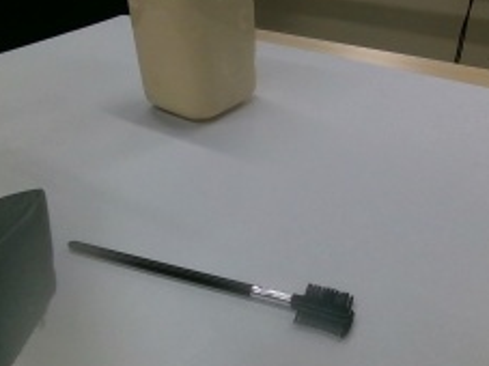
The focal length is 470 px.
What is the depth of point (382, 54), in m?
0.561
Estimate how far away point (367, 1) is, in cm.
150.2
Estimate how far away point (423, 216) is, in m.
0.273
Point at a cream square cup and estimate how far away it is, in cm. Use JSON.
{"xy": [190, 1], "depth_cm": 33.6}
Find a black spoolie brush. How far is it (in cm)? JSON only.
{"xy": [324, 304], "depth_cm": 21.8}
